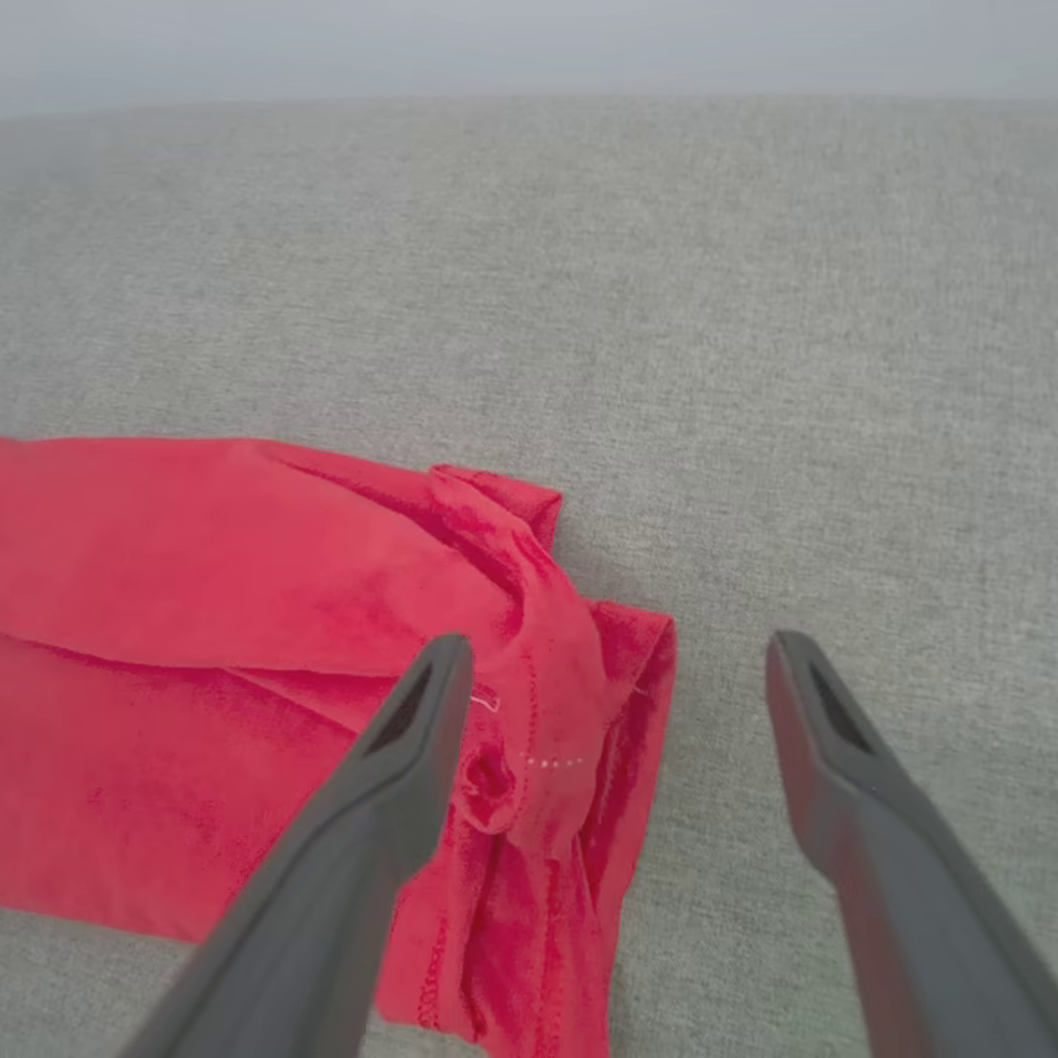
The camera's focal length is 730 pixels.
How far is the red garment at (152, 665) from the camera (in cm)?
21.1
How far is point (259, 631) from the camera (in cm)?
19.1
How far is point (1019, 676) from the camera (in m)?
0.186
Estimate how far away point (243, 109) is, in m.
0.367
